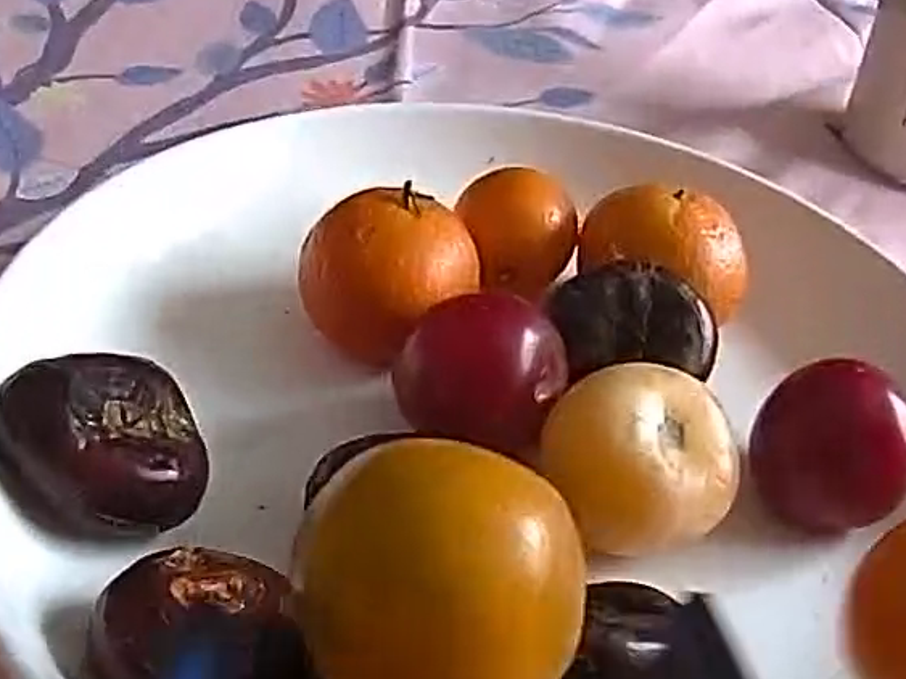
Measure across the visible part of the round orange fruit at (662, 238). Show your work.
True span ≈ 4.6 cm
Opposite edges: (591, 209), (748, 273)
Span in the image = √((748 − 591)² + (273 − 209)²) = 170 px
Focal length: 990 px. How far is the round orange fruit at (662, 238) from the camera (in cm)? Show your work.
Depth = focal length × true span / span in the image = 990 × 4.6 / 170 = 26.8 cm
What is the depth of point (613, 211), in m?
0.257
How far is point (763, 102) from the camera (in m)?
0.425
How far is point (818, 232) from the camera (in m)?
0.288
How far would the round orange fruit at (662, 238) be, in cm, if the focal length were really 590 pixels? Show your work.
Depth = focal length × true span / span in the image = 590 × 4.6 / 170 = 16.0 cm
